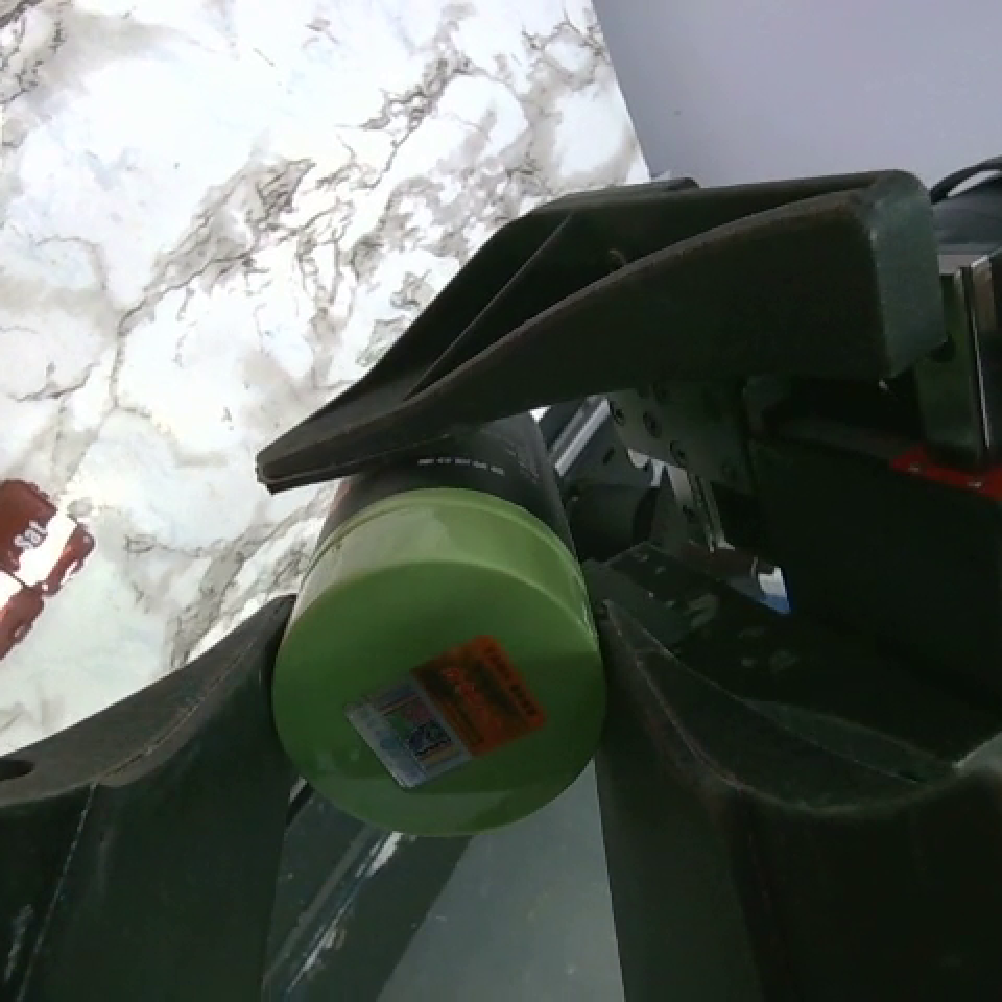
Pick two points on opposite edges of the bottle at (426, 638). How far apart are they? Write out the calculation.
Actual span ≈ 6.1 cm
Edges: (379, 469), (479, 829)
Span in pixels = sqrt((479 - 379)^2 + (829 - 469)^2) = 374 px
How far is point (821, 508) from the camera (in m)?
0.141
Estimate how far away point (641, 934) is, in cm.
9.6
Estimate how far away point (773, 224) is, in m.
0.099
